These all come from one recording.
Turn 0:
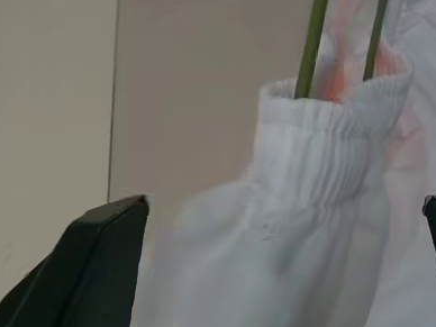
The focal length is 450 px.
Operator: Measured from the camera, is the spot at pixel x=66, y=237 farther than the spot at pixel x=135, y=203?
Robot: No
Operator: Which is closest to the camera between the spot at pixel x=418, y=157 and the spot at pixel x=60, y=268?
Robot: spot at pixel x=60, y=268
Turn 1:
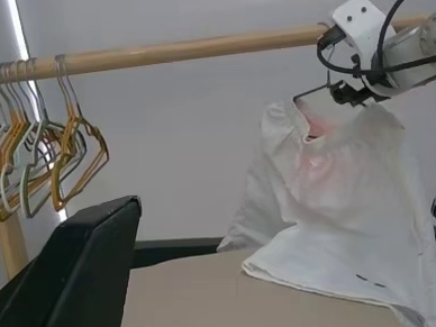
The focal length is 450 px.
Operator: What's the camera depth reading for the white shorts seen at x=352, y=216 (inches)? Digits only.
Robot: 24.2
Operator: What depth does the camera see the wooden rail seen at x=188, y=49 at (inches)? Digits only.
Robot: 24.7
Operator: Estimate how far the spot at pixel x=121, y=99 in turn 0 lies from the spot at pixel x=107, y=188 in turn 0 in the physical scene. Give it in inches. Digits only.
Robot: 3.0
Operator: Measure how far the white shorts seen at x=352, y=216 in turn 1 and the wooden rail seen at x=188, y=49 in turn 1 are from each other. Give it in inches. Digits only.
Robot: 12.9
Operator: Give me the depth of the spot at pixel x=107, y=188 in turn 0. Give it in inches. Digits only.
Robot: 12.8
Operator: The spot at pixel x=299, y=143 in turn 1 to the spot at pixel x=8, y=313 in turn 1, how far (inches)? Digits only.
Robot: 24.4
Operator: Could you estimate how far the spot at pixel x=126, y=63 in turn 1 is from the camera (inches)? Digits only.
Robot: 25.2
